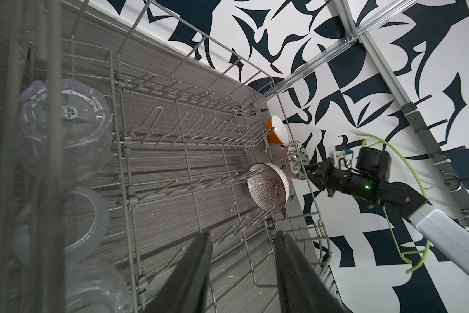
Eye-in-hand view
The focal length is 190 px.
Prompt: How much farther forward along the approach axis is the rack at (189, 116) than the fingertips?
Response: About 38.5 centimeters

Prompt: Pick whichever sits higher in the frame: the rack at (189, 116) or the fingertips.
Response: The rack at (189, 116)

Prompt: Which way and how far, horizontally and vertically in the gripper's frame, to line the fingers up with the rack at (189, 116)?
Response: Left: 12.8 centimeters and down: 7.8 centimeters

